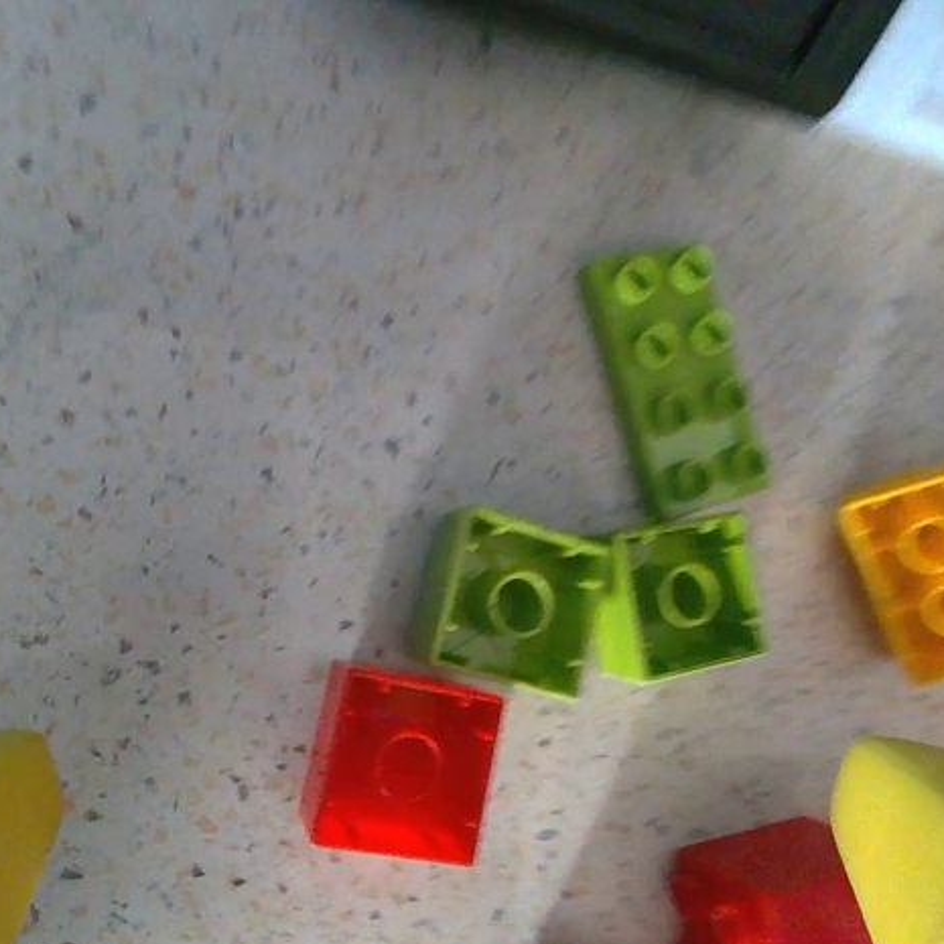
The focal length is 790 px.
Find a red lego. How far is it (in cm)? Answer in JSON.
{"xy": [398, 776], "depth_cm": 14.6}
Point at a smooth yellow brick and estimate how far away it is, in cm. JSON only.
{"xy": [934, 538], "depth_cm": 18.6}
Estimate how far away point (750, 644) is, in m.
0.170
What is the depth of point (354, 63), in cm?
18.4
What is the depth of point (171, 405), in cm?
16.3
